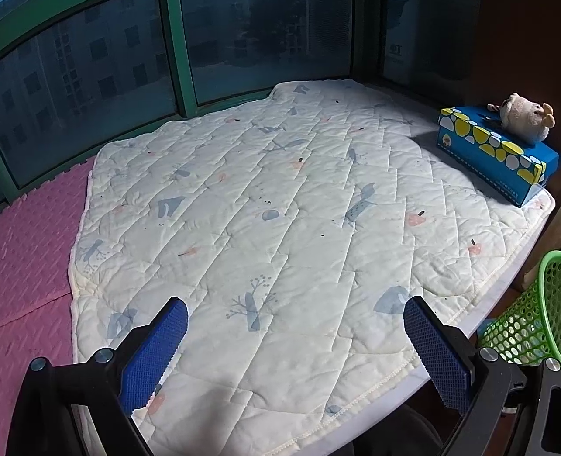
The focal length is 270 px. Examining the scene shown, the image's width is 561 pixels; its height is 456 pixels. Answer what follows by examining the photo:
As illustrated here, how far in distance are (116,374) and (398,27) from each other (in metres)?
1.040

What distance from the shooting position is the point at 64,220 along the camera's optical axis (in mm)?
386

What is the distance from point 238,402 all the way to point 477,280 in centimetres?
28.2

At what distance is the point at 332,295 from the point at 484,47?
0.598m

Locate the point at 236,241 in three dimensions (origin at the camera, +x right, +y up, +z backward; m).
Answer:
(-0.053, -0.016, -0.326)

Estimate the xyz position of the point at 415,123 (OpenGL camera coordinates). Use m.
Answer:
(0.318, 0.248, -0.546)

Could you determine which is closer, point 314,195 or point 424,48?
point 314,195

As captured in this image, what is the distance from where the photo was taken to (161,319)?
92mm

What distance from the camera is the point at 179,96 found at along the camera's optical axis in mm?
624

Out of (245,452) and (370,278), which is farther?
(370,278)

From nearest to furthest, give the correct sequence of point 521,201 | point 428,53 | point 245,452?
point 245,452
point 521,201
point 428,53

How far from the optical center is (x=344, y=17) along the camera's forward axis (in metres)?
0.675

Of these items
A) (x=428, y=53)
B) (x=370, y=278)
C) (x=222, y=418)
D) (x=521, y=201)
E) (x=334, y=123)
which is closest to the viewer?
(x=222, y=418)

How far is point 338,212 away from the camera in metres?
0.350

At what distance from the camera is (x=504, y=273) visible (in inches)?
9.86

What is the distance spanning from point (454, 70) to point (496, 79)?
255mm

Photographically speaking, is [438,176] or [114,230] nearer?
[114,230]

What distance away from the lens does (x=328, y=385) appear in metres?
0.196

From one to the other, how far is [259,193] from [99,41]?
0.586 meters

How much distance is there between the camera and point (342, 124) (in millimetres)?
550

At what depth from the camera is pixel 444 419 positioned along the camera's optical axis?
0.533 metres

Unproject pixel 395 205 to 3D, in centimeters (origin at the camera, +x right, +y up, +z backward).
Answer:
(16.0, 3.2, -34.9)

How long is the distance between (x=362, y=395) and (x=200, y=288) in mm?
196
